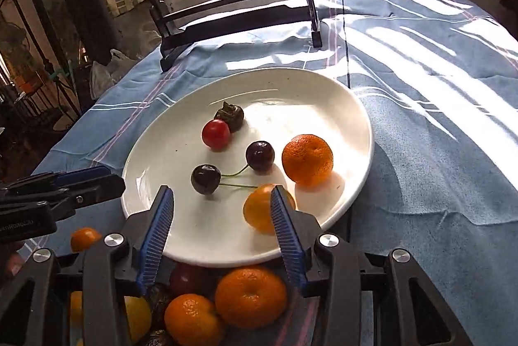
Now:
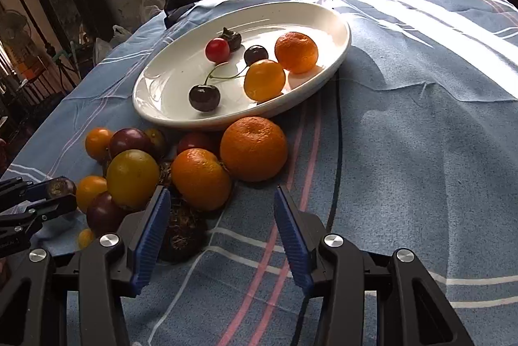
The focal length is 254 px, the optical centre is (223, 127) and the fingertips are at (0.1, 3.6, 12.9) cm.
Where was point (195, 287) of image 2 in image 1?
out of view
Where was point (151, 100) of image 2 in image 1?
[140, 200]
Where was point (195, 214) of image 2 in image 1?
out of view
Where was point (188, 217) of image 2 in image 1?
out of view
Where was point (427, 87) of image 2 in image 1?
[447, 217]
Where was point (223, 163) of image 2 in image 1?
[219, 313]
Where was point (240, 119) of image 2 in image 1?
[238, 271]
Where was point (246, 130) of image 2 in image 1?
[244, 290]
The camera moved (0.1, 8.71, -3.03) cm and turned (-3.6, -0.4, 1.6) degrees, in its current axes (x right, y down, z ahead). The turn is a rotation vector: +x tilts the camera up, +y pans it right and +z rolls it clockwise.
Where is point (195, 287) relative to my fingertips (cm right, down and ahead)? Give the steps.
Match in image 1: out of view, so can't triangulate
Estimated depth ≈ 12.8 cm
Right of the camera ≈ -1.6 cm
Down from the camera ≈ 9.4 cm
From the fingertips = (right, down, depth) - fingertips = (-1.6, 9.4, 12.8) - (0.1, 3.6, 12.9) = (-1.7, 5.8, -0.1) cm
Would closing now pinch that exact spot? no
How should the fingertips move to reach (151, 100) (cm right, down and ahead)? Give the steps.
Match in image 1: (140, 200)
Lens distortion: small
Without the rotation = (140, 200) rotated by (3.6, 0.4, -1.6) degrees = (145, 185)
Shift in y = 185 - 100 = 85 px
Pixels from centre = 185 - 127 = 58 px
Depth = (focal length · move down - pixels from centre · move ahead) / shift = (254 · 8.71 - 58 · (-3.03)) / 85 = (2212.34 - (-175.74)) / 85 = 2388.08 / 85 = 28.1 cm
Right of the camera ≈ -8.2 cm
Down from the camera ≈ -3.2 cm
From the fingertips = (right, down, depth) - fingertips = (-8.2, -3.2, 28.1) - (0.1, 3.6, 12.9) = (-8.3, -6.8, 15.2) cm
Would closing now pinch that exact spot? no
